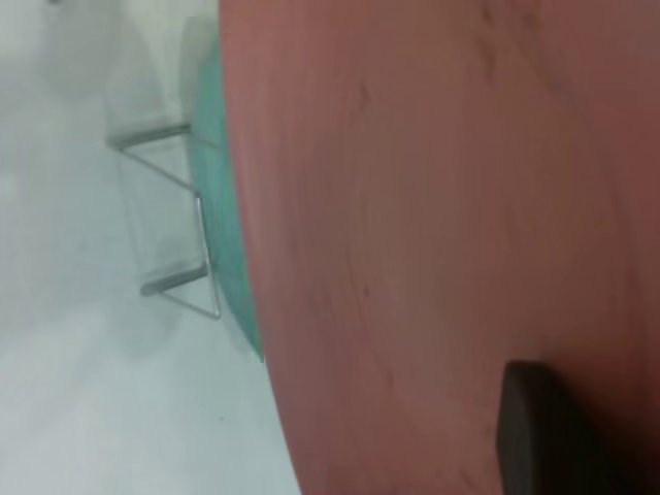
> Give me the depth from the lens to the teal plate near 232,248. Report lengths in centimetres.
37 centimetres
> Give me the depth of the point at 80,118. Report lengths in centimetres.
33 centimetres
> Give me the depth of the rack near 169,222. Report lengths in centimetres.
37 centimetres
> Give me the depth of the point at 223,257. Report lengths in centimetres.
38 centimetres
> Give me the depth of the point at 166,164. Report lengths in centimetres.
36 centimetres
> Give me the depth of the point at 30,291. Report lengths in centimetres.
34 centimetres
